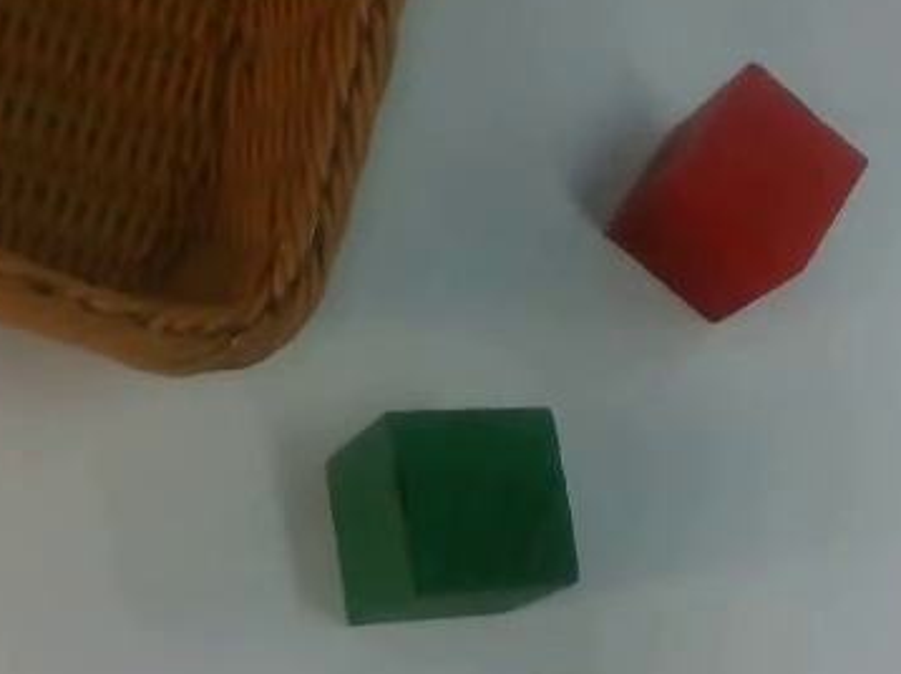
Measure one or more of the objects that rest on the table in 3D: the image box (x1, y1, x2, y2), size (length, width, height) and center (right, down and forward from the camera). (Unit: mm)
1. green cube: [327, 410, 579, 626]; [51, 50, 48]; [-2, 52, 411] mm
2. red cube: [609, 65, 868, 322]; [53, 51, 49]; [84, -42, 488] mm

